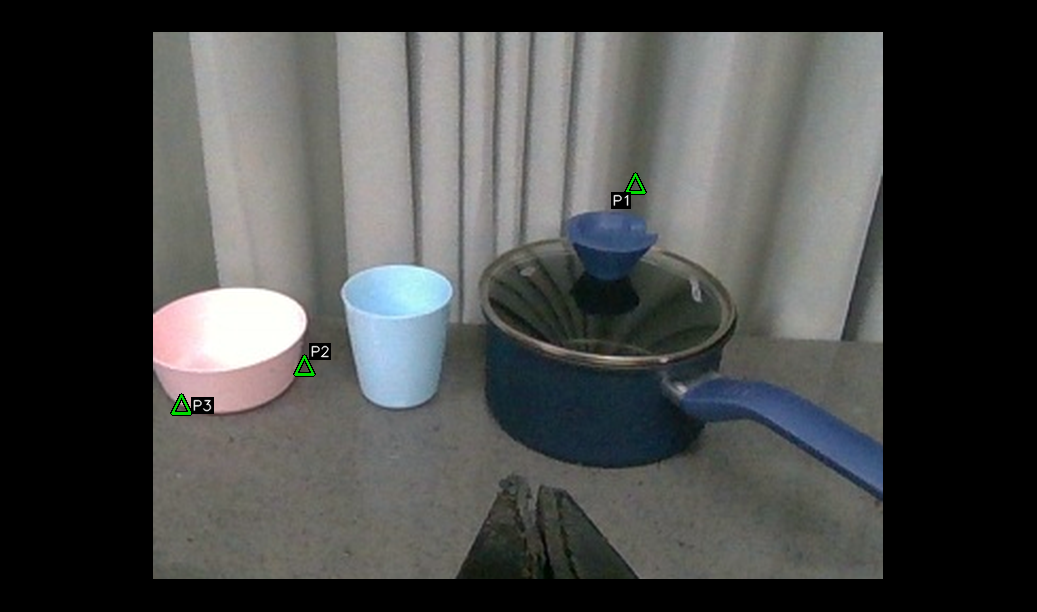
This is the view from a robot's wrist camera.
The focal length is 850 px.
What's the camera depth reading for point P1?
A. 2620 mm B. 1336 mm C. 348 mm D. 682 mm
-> D
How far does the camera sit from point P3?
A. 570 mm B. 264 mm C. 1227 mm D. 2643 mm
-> A
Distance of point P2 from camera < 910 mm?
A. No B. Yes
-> B
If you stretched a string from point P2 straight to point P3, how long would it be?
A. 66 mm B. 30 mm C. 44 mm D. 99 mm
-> D
